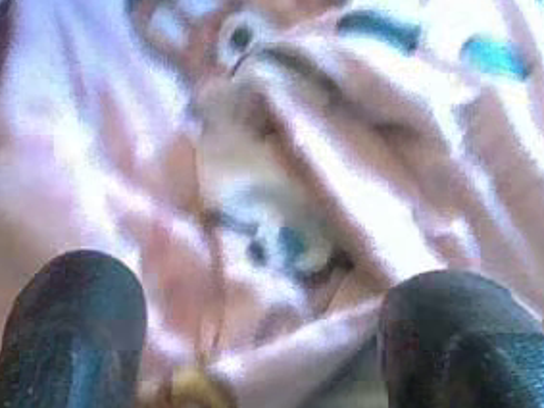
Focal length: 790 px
<question>What's the z-distance of the hanging blanket near (166, 126) from the camera in m?</question>
<answer>0.480</answer>
<question>What distance separates the spot at pixel (235, 166) from the camera in m?</question>
<answer>0.442</answer>
<question>What's the camera's distance to the spot at pixel (170, 270) in m?</question>
<answer>0.398</answer>
<question>I need to know which of the spot at pixel (264, 197) and the spot at pixel (283, 357) is farther from the camera.</question>
<answer>spot at pixel (264, 197)</answer>
<question>Compute the depth of the spot at pixel (243, 24) in camera coordinates. (Unit: m)</question>
<answer>0.601</answer>
<question>is the camera less than 0.7 meters away from the spot at pixel (177, 139)</question>
<answer>yes</answer>
<question>In this picture, how far from the camera is the spot at pixel (385, 208) in m?</question>
<answer>0.427</answer>
